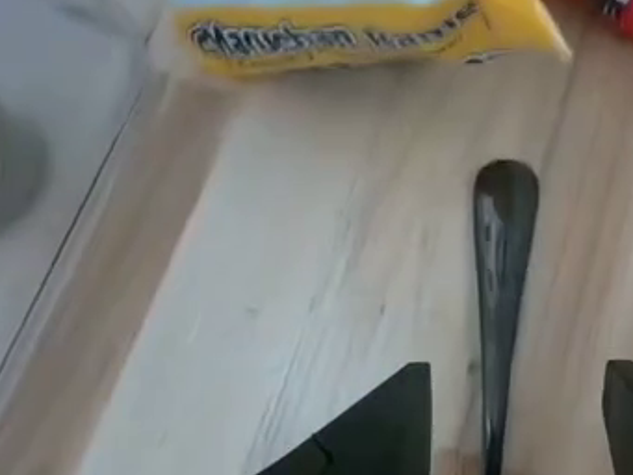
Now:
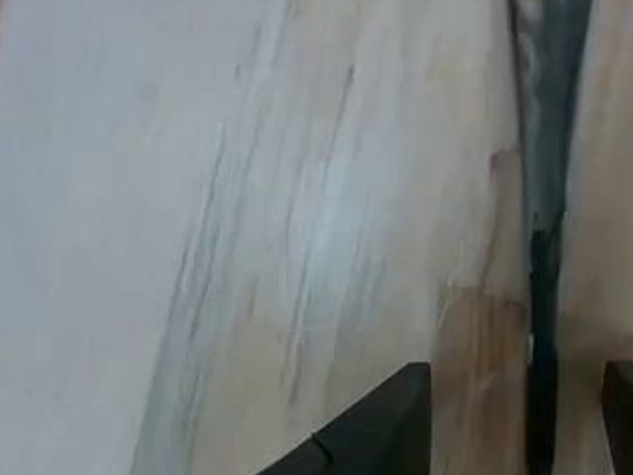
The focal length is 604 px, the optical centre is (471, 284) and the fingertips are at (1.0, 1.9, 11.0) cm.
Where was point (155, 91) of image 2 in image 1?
[259, 311]
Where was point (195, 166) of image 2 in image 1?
[278, 358]
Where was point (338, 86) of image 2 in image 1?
[374, 315]
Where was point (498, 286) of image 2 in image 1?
[468, 449]
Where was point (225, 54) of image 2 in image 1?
[306, 291]
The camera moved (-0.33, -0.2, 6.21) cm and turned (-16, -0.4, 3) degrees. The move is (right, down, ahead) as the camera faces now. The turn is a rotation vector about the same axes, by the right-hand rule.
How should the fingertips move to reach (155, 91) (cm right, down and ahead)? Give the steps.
Match in image 1: (259, 311)
Lens distortion: small
Without the rotation = (259, 311) rotated by (16, 0.4, -3) degrees = (256, 151)
Disparity in x = 256 − 155 = 101 px
Pixels from centre = 256 − 471 = -215 px
Depth = (focal length × move right − pixels from centre × move ahead) ÷ disparity = (604 × (-0.33) − (-215) × 6.21) ÷ 101 = (-199.32 − (-1335.15)) ÷ 101 = 1135.83 ÷ 101 = 11.2 cm
Right of the camera = (x − centre x) × depth ÷ focal length = (155 − 471) × 11.2 ÷ 604 = -5.9 cm
Down from the camera = (y − centre y) × depth ÷ focal length = (91 − 284) × 11.2 ÷ 604 = -3.6 cm
From the fingertips = (right, down, depth) − fingertips = (-5.9, -3.6, 11.2) − (1.0, 1.9, 11.0) = (-6.9, -5.5, 0.2) cm
Between the fingers? no
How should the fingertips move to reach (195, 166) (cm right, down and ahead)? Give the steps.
Match in image 1: (278, 358)
Lens distortion: small
Without the rotation = (278, 358) rotated by (16, 0.4, -3) degrees = (282, 198)
Disparity in x = 282 − 195 = 87 px
Pixels from centre = 282 − 471 = -189 px
Depth = (focal length × move right − pixels from centre × move ahead) ÷ disparity = (604 × (-0.33) − (-189) × 6.21) ÷ 87 = (-199.32 − (-1173.69)) ÷ 87 = 974.37 ÷ 87 = 11.2 cm
Right of the camera = (x − centre x) × depth ÷ focal length = (195 − 471) × 11.2 ÷ 604 = -5.1 cm
Down from the camera = (y − centre y) × depth ÷ focal length = (166 − 284) × 11.2 ÷ 604 = -2.2 cm
From the fingertips = (right, down, depth) − fingertips = (-5.1, -2.2, 11.2) − (1.0, 1.9, 11.0) = (-6.1, -4.1, 0.2) cm
Between the fingers? no
